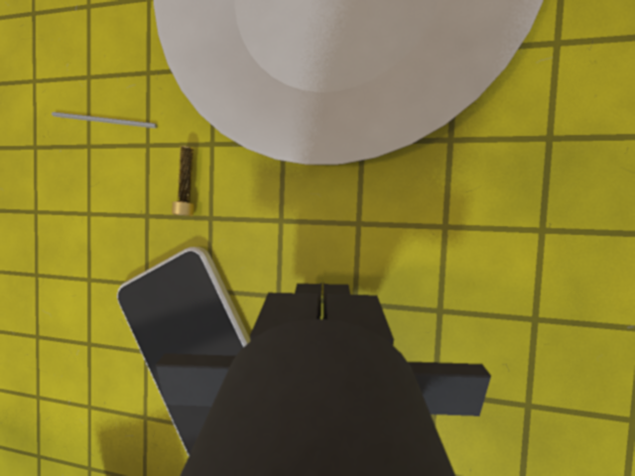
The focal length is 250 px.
> Going 11 mm along the direction the fingers point: short of point column 575, row 85 still? Answer yes or no.
Yes
> Quick one: lateral offset from the jaws to the bolt @ column 184, row 183? Measure in mm.
Around 87 mm to the left.
> Are the jaws nearer the driver bit @ column 105, row 120 or the phone @ column 182, row 321?
Closer one's the phone.
> Quick one: depth of the bolt @ column 184, row 183? Measure in mm.
155 mm, roughly.
> displacement to point column 575, row 53, fingertip origin, gripper axes
Measure in mm.
To get to point column 575, row 53: 127 mm to the right, 127 mm up and 28 mm forward.
> How far forward must the end effector still travel before its fingertips come level with point column 32, row 89? Measure in mm.
About 77 mm.
> Estimate the sideways and vertical offset of point column 575, row 85 from the gripper's line of sight. Measure in mm.
Correction is 128 mm to the right and 112 mm up.
> Would a move to the left bring the gripper in line with point column 32, row 89? Answer yes or no.
Yes
